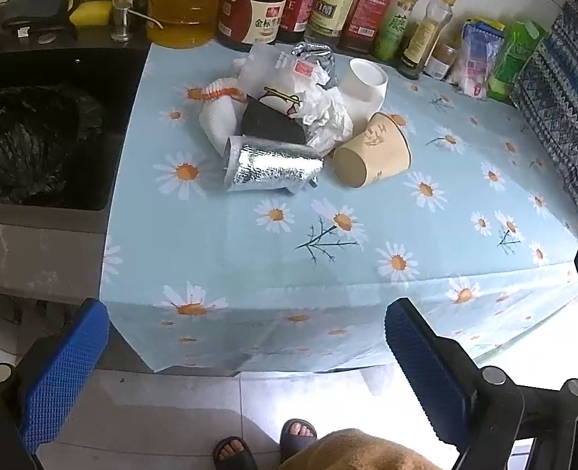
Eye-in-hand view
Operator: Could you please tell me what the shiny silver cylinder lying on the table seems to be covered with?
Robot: Crinkled metallic foil
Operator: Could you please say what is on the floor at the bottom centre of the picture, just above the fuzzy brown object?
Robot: A person's feet in dark sandals
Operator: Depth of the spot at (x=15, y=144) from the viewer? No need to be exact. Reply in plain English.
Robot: The depth of the spot at (x=15, y=144) is 45 cm.
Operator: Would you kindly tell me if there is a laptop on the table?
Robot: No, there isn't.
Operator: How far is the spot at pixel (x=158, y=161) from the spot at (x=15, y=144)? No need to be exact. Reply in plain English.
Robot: Measured point to point, the spot at pixel (x=158, y=161) and the spot at (x=15, y=144) are 36 cm apart.
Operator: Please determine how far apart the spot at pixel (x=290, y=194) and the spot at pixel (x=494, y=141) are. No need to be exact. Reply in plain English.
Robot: The distance of the spot at pixel (x=290, y=194) from the spot at pixel (x=494, y=141) is about 48 cm.
